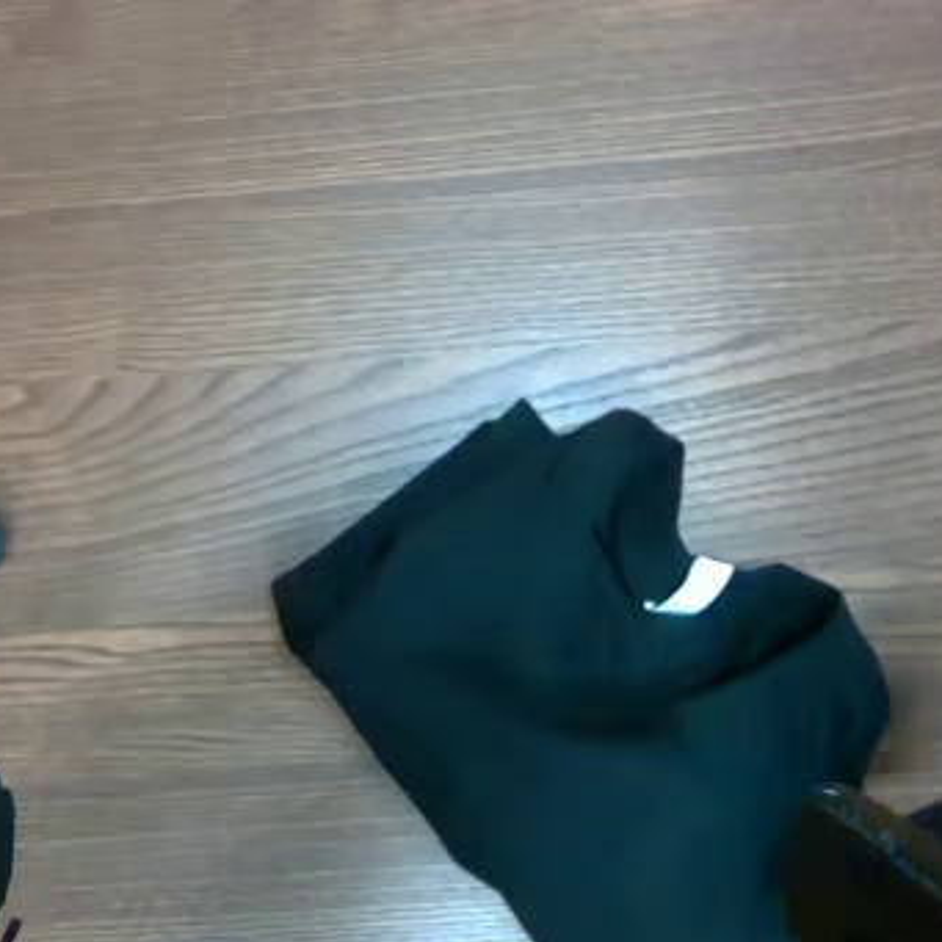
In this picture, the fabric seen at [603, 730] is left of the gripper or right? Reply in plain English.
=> With the gripper as reference, the fabric seen at [603, 730] sits to the right.
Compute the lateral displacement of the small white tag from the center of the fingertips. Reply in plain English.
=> To be in line with the small white tag, the fingertips should slide 145 millimetres to the right.
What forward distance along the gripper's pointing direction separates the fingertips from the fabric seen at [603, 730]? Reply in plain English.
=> Only counting the approach direction, the fabric seen at [603, 730] is forward of the fingertip plane by 247 millimetres.
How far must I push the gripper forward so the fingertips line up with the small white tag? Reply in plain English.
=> Along where the gripper points, the separation between its tips and the small white tag is 299 millimetres.
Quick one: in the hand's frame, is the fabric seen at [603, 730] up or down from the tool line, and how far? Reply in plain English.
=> The TCP, moving up or down in the tool frame to center on the fabric seen at [603, 730], needs to go 199 millimetres down.
